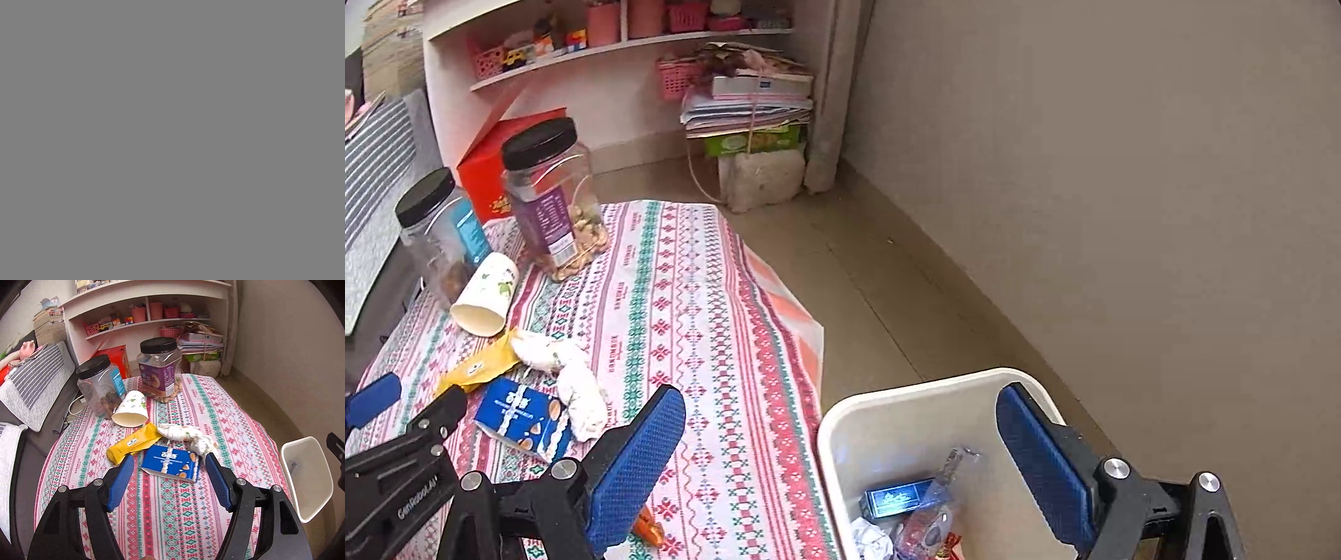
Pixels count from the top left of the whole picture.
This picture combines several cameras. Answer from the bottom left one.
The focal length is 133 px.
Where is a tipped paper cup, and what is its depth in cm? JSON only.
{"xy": [131, 411], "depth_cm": 28.5}
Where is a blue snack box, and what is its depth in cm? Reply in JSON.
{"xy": [171, 466], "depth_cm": 22.8}
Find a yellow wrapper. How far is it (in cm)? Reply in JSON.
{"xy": [134, 443], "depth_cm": 27.4}
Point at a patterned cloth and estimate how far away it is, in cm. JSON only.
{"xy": [183, 517], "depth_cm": 17.9}
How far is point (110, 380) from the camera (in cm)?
29.1
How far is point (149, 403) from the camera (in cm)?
37.7
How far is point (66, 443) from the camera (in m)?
0.301
